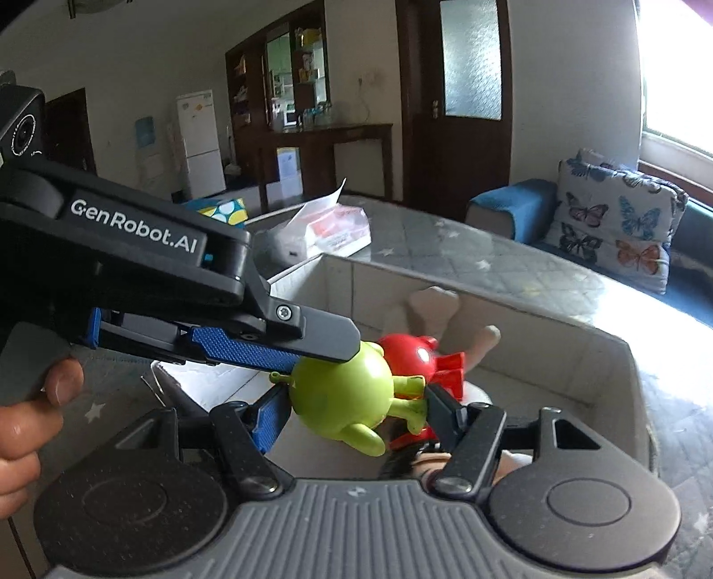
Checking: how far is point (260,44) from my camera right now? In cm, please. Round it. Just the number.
281
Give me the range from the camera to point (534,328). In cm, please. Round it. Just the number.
22
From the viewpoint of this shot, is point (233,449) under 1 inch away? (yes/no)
No
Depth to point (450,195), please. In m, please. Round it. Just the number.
2.18
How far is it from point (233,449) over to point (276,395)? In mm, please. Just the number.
52
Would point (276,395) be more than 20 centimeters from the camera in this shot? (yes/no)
No
